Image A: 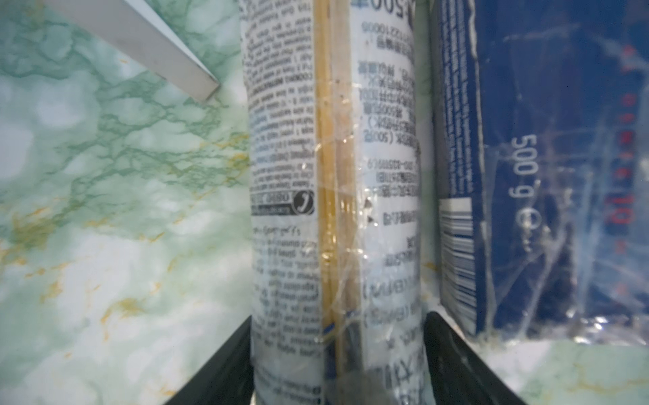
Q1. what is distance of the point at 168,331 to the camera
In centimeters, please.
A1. 10.4

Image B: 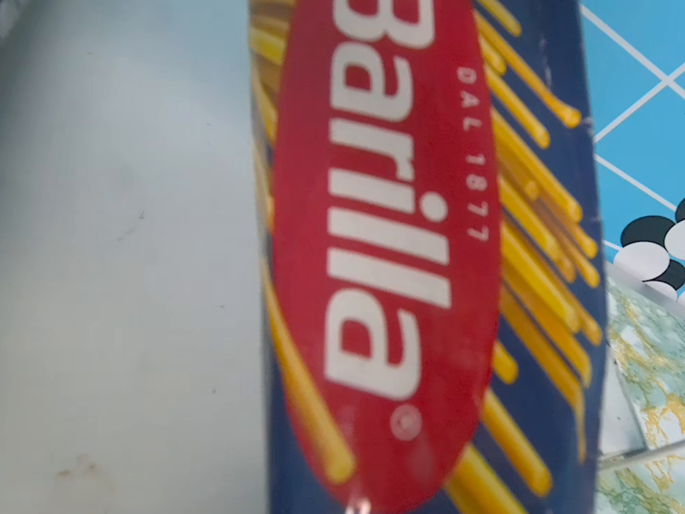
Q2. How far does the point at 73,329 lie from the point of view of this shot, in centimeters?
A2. 11.9

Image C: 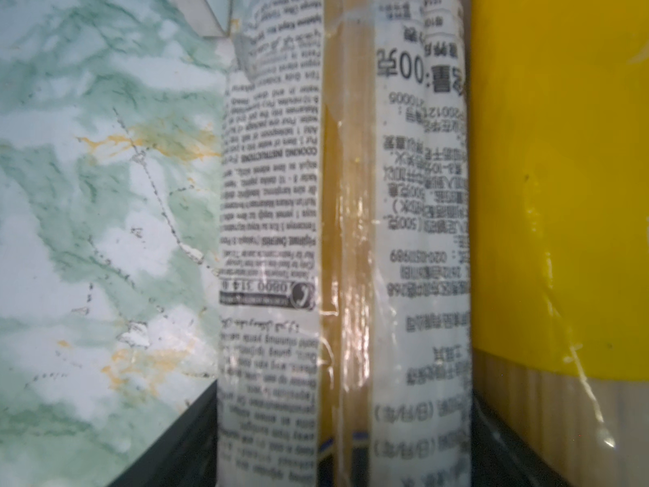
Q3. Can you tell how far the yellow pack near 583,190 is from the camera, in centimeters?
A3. 6.9

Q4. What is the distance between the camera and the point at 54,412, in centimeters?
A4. 10.9

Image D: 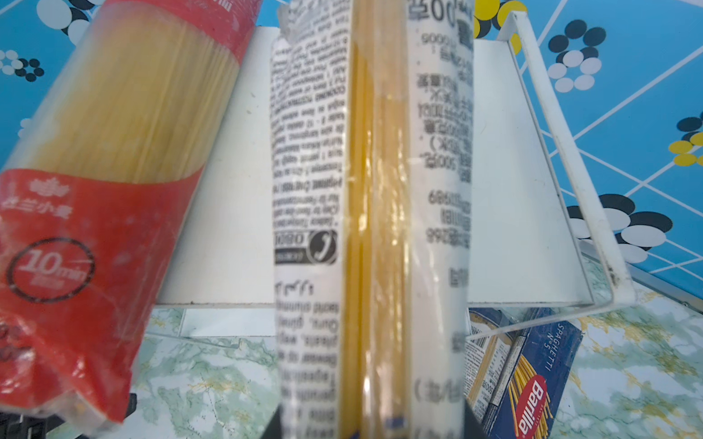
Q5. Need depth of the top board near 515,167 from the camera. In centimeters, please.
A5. 18.4

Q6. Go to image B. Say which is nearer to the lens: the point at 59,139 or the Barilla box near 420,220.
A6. Barilla box near 420,220

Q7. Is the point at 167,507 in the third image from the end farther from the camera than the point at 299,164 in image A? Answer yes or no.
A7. Yes.

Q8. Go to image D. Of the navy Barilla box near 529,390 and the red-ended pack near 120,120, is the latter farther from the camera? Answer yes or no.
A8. No.

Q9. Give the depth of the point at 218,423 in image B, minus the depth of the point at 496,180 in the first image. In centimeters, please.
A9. 5.2

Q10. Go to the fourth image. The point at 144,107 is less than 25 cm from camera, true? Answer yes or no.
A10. Yes.

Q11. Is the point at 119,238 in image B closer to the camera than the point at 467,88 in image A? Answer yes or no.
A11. No.

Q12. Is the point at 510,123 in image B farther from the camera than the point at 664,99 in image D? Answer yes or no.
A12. No.

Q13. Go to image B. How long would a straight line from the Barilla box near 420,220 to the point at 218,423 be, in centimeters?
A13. 7.8

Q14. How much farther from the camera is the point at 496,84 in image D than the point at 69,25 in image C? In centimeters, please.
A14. 9.3

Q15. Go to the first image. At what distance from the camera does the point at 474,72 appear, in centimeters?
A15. 6.8

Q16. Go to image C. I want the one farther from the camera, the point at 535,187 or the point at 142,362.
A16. point at 142,362

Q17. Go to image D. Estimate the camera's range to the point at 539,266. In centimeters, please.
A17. 16.1

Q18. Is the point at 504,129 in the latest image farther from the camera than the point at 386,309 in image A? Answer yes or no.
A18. Yes.

